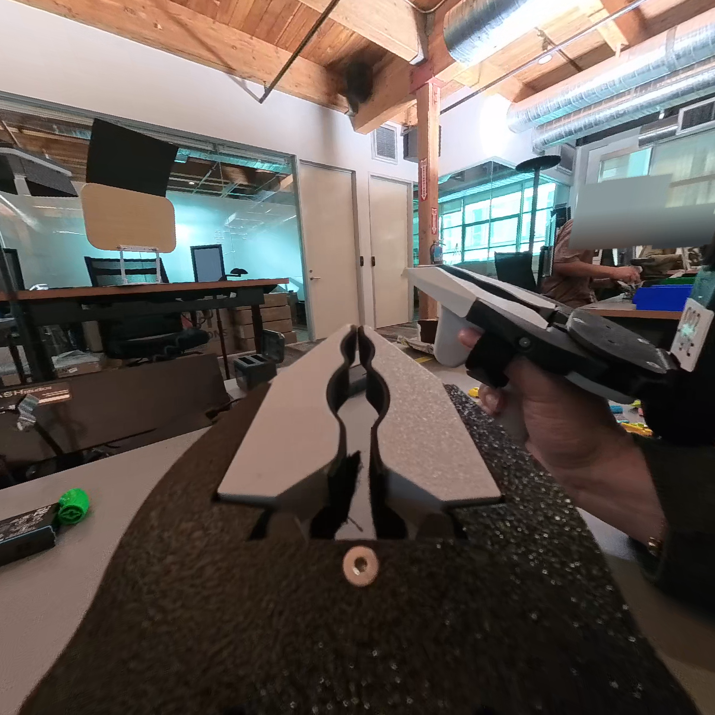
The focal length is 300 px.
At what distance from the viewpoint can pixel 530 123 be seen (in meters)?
4.139

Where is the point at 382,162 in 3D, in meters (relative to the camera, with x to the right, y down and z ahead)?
(0.384, -3.022, 4.651)

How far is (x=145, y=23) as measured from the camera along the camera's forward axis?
106.48 inches

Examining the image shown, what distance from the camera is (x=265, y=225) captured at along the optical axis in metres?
3.832

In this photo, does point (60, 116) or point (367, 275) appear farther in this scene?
point (367, 275)

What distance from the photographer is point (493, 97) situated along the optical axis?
412.0cm

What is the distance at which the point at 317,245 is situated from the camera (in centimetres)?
428.3

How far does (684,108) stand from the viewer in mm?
4265

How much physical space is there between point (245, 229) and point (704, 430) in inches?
164.99

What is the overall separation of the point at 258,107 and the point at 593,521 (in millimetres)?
4622

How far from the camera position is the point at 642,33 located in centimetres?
339.4

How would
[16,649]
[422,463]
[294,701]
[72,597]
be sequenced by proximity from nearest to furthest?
[294,701] → [422,463] → [16,649] → [72,597]

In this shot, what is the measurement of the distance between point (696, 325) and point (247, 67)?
4.615m

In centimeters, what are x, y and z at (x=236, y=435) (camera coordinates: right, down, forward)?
(-3.1, 2.0, 7.8)

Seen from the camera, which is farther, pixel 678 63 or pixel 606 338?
pixel 678 63

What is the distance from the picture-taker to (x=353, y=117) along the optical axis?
4.223 metres

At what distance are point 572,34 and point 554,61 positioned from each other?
44.7cm

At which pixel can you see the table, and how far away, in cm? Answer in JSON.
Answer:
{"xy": [69, 580], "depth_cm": 17.6}
